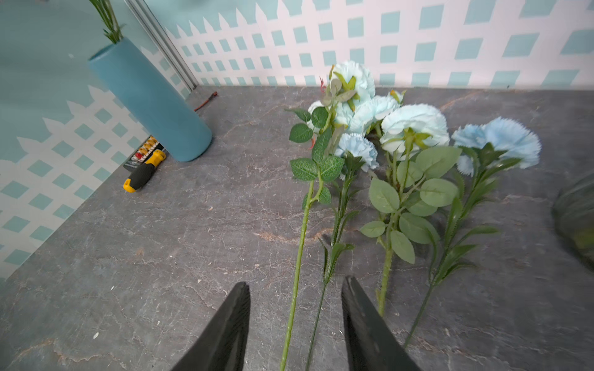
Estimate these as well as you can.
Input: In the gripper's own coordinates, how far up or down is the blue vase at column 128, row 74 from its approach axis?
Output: 81 mm up
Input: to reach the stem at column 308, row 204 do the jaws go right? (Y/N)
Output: Y
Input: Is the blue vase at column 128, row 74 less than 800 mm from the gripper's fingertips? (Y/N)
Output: Y
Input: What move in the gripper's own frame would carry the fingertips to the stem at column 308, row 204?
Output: 19 mm right, 58 mm down, 164 mm forward
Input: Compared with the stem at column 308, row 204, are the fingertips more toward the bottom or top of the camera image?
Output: bottom
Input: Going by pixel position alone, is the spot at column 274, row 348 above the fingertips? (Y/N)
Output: N
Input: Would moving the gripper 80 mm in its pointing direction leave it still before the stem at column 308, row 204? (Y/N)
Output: Y
